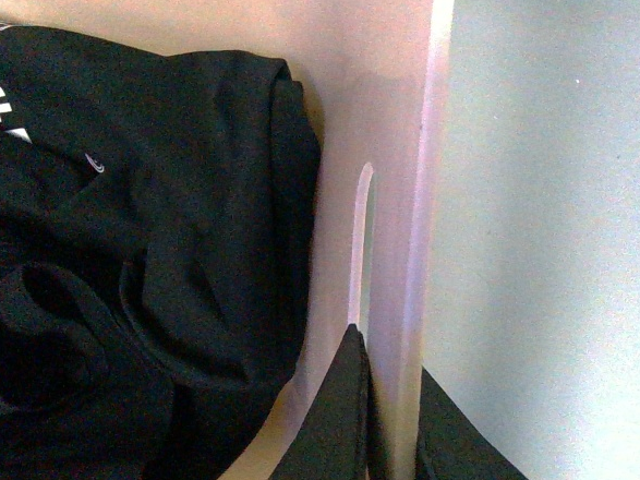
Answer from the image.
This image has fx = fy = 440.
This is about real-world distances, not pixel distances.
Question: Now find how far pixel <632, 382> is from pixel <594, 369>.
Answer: around 35mm

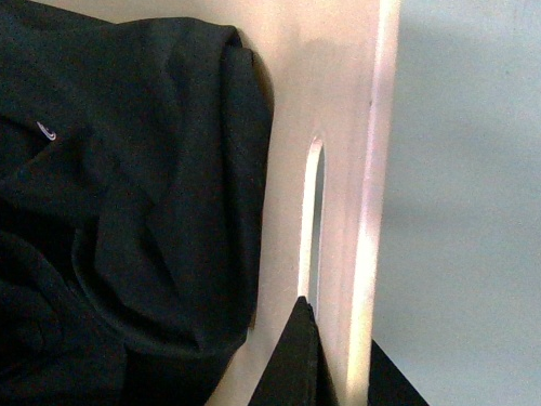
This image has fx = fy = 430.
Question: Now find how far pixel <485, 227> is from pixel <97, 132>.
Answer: around 301mm

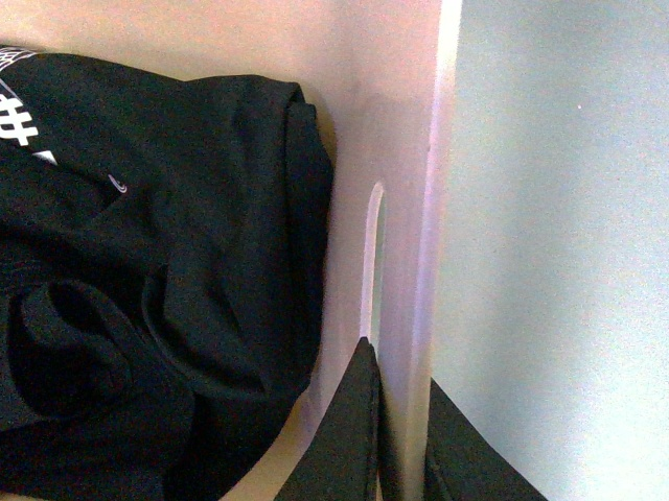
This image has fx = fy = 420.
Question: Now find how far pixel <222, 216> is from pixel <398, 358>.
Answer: around 136mm

